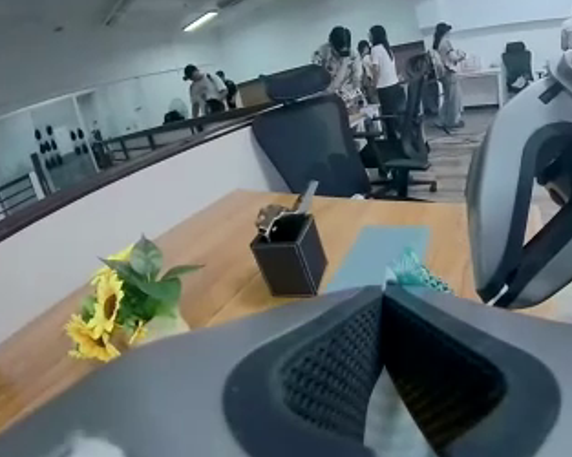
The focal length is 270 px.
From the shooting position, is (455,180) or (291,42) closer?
(455,180)

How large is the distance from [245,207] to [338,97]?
805 mm

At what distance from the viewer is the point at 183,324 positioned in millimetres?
512

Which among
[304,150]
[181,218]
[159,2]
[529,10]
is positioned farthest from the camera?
[159,2]

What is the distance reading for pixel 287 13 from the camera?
14.310 feet

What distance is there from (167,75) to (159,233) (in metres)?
5.77

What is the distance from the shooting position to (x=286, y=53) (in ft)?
15.52

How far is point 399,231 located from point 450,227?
11.0cm

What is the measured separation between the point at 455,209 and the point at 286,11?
5.57m

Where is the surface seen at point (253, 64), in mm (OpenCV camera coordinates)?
(-849, -3214, 5134)

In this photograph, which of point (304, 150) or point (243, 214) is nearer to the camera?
point (243, 214)

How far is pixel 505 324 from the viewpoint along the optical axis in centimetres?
6.2

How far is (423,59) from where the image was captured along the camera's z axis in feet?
4.78

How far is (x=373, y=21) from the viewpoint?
368.2 centimetres

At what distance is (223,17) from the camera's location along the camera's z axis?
497.1 cm

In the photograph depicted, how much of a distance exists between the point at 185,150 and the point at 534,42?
15.747ft

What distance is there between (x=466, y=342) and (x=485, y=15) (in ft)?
16.08

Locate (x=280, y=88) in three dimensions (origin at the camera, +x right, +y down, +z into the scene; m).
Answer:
(-0.050, -0.574, 1.085)

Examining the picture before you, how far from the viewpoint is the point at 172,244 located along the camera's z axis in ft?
2.79

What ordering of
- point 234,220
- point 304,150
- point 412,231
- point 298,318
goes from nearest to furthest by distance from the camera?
1. point 298,318
2. point 412,231
3. point 234,220
4. point 304,150

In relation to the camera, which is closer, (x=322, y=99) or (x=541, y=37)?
(x=322, y=99)

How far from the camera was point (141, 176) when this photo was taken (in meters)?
0.85

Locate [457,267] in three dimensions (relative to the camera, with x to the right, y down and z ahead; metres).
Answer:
(0.284, 0.082, 0.421)
